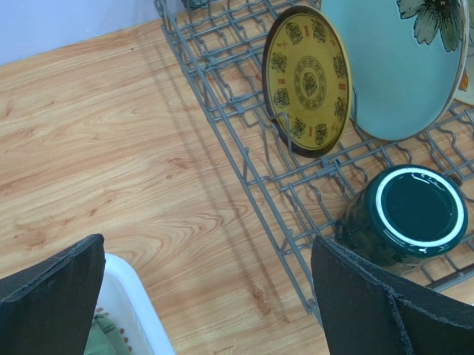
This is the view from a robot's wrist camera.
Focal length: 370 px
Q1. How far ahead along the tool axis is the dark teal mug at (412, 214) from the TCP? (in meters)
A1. 0.11 metres

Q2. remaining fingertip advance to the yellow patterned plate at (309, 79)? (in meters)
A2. 0.26 metres

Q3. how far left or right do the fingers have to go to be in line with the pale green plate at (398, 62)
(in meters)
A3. right 0.18 metres

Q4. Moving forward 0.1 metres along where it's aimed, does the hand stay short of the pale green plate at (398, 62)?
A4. yes

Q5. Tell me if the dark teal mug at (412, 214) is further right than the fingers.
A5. yes

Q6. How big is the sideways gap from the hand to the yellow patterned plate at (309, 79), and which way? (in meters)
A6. right 0.10 metres

